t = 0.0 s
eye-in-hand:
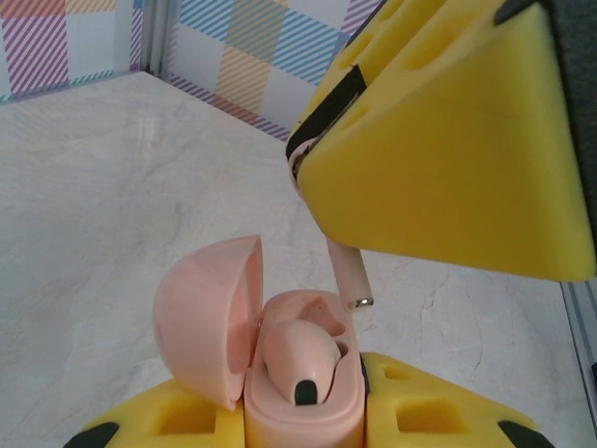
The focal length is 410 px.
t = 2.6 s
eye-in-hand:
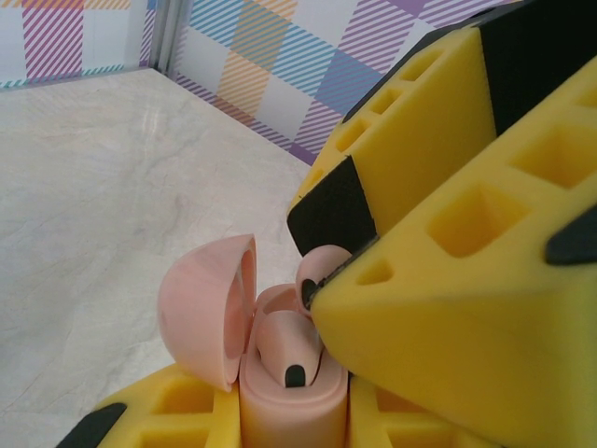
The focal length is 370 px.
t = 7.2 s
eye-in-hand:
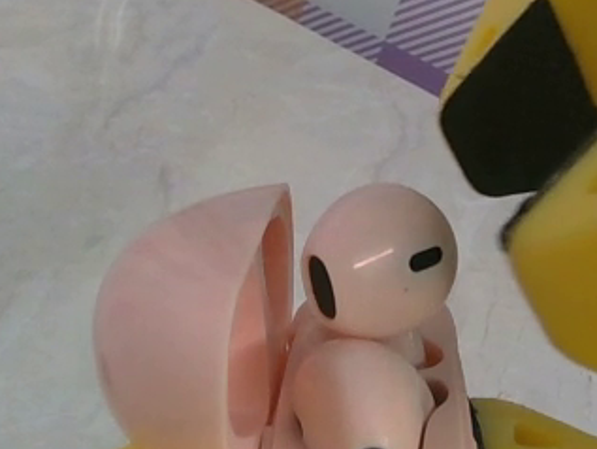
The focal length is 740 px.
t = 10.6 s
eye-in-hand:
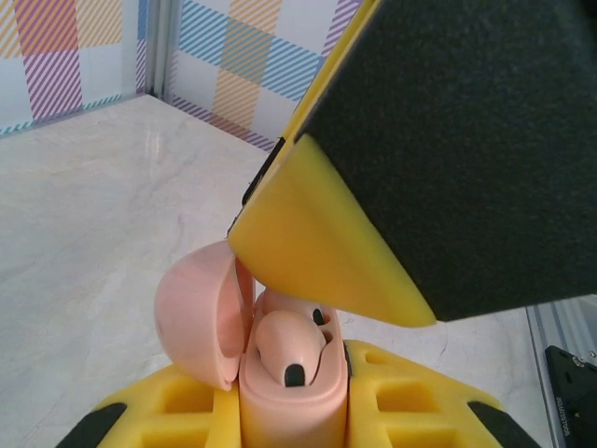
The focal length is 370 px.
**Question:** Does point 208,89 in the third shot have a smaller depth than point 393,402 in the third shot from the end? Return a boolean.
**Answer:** False

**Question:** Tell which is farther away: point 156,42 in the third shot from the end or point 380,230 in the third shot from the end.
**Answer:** Point 156,42 in the third shot from the end

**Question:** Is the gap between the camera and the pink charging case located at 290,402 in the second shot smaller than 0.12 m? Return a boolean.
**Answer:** True

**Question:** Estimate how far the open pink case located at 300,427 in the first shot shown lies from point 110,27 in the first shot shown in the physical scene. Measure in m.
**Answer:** Approximately 0.697 m

